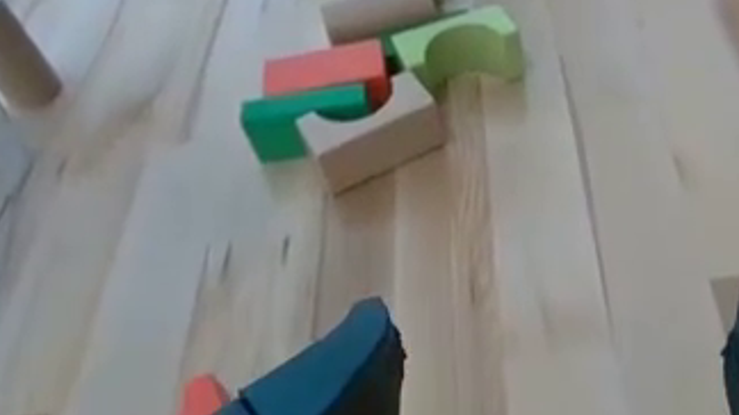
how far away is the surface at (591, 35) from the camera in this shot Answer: 40 cm
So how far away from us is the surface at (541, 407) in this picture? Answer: 27 cm
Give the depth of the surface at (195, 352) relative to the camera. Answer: 32 cm
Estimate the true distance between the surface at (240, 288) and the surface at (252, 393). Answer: 26 cm
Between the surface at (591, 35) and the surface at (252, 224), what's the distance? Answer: 21 cm
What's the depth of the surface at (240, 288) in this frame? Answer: 34 cm
